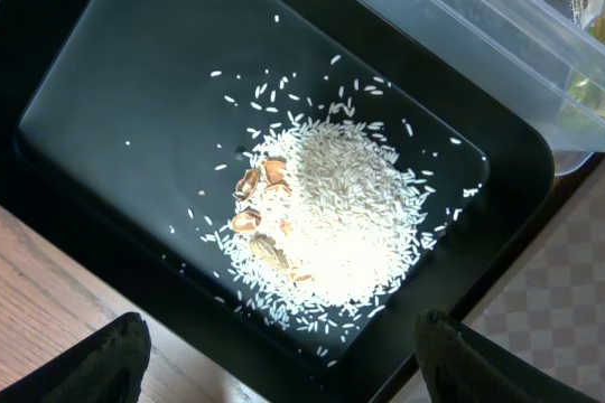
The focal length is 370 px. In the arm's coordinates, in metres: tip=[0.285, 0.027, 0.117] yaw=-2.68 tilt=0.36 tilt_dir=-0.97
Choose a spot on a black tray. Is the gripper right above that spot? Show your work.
Black tray: pixel (33, 143)
Going straight down, the gripper lands at: (287, 238)
Offset right in the picture ≈ -0.160 m
Offset up in the picture ≈ 0.055 m
Picture right, in the arm's axes = (cos(yaw), sin(yaw)) = (cos(-2.68), sin(-2.68)) = (-0.895, -0.445)
Picture up, in the arm's axes = (-sin(yaw), cos(yaw)) = (0.445, -0.895)
Move = offset right × picture right + offset up × picture up = -0.160 × (-0.895, -0.445) + 0.055 × (0.445, -0.895) = (0.168, 0.022) m
Goal = tip + move = (0.285, 0.027) + (0.168, 0.022) = (0.453, 0.049) m
Distance to move = √(0.168² + 0.022²) = 0.169 m
Lined up (within 0.02 m)? 0.169 ≥ 0.02, so no
